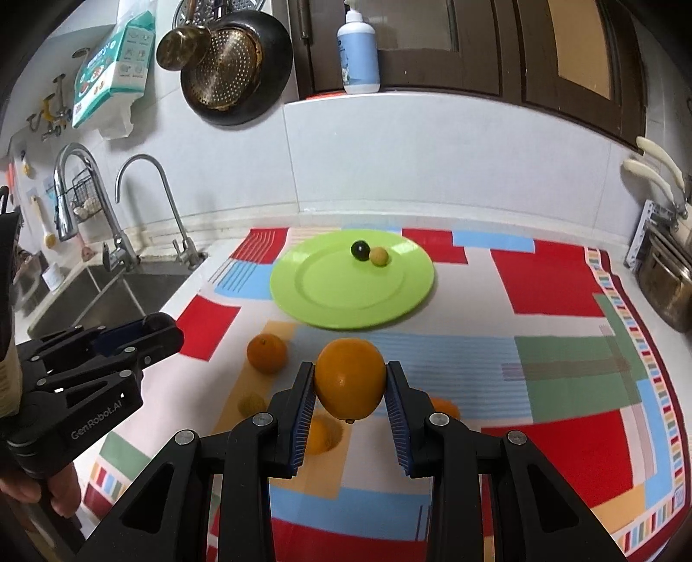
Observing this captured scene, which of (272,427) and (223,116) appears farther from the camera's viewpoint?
(223,116)

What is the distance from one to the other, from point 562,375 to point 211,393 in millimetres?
377

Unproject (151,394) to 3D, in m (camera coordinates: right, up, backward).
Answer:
(-0.230, -0.112, -0.231)

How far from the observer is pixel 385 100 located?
0.32 metres

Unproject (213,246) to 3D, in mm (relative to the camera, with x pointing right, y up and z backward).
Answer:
(-289, 109, -507)

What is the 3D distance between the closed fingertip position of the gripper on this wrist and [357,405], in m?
0.03

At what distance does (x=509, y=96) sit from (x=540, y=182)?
6.53 inches

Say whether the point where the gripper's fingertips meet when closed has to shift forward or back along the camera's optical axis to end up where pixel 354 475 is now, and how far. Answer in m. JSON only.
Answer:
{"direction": "forward", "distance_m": 0.045}

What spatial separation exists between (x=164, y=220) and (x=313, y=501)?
27.03 inches

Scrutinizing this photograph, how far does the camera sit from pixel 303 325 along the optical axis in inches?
12.13

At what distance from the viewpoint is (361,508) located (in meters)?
0.15

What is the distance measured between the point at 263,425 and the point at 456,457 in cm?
5.6

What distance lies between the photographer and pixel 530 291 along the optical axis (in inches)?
12.40

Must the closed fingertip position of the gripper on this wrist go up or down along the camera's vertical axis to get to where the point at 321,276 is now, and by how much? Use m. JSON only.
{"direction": "up", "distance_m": 0.065}

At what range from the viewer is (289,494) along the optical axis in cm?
16.3

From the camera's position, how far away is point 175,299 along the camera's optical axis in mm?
375

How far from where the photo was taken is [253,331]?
0.31 m

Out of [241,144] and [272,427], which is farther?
[241,144]

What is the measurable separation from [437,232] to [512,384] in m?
0.28

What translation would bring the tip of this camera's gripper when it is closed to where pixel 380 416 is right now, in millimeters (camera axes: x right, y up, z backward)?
(26, -67, -85)

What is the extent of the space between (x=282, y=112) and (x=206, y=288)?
0.31 metres

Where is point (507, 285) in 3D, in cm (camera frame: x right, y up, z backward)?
(22.3, 1.7, -33.0)

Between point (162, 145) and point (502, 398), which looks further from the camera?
point (162, 145)

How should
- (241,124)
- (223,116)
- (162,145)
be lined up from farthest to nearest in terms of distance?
(162,145)
(241,124)
(223,116)

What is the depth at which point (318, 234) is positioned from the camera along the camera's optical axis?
0.45m

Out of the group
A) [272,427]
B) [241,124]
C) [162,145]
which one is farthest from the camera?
[162,145]

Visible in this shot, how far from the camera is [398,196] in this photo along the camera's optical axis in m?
0.42
